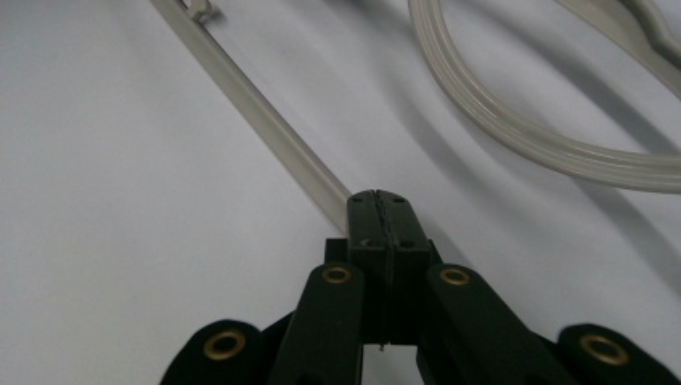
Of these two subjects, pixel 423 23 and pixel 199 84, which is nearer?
pixel 423 23

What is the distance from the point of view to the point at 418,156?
0.130 metres

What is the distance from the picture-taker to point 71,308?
14.1cm

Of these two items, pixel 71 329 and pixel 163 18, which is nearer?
pixel 71 329

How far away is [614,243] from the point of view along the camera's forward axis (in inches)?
4.06

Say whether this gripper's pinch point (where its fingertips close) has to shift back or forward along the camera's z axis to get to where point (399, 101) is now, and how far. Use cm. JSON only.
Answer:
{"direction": "forward", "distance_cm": 2.8}

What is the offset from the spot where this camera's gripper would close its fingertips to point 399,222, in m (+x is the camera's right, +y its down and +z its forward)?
(0.005, 0.001, -0.028)

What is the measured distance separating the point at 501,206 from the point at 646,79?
7.1 centimetres

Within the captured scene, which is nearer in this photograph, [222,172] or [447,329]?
[447,329]

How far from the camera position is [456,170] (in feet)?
0.411

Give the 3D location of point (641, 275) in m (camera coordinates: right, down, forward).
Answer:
(0.085, 0.023, 0.098)

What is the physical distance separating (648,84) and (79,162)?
8.71 inches

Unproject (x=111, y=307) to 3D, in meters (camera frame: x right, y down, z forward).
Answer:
(-0.092, 0.046, 0.139)

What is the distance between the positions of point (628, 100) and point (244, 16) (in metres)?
0.163

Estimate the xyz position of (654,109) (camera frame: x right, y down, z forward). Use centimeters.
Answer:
(10.7, -2.8, 11.8)

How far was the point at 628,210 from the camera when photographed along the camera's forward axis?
10.9 cm

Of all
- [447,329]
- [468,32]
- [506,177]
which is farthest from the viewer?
[468,32]

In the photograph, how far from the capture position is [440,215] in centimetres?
12.1

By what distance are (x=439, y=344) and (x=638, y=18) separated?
15.4 cm

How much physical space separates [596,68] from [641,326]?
0.294 feet

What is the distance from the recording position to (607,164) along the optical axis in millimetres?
98

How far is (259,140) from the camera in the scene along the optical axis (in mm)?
140

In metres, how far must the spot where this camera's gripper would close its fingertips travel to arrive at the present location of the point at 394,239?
0.036

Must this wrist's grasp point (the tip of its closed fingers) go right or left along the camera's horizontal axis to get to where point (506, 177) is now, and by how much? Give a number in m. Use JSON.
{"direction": "right", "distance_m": 0.048}

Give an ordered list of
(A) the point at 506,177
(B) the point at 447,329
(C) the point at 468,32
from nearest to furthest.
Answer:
1. (B) the point at 447,329
2. (A) the point at 506,177
3. (C) the point at 468,32

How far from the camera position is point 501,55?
0.452 ft

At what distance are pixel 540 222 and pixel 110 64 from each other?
193 mm
